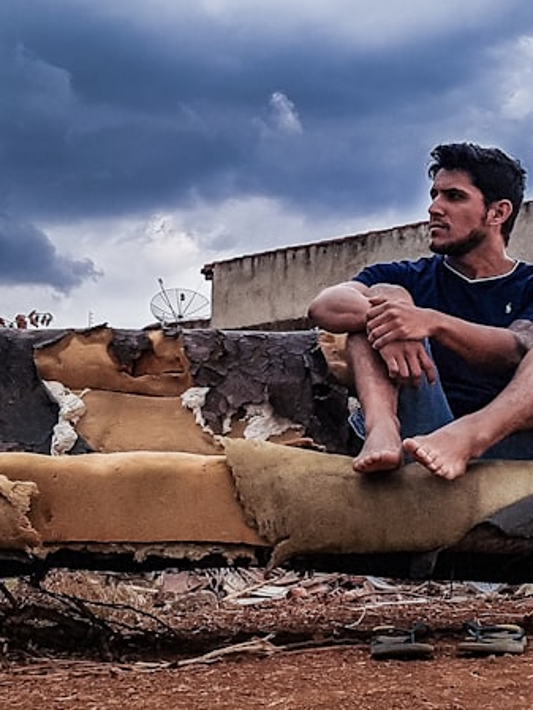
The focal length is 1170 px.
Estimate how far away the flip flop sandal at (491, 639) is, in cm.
293.9
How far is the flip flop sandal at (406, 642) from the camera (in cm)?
291.4
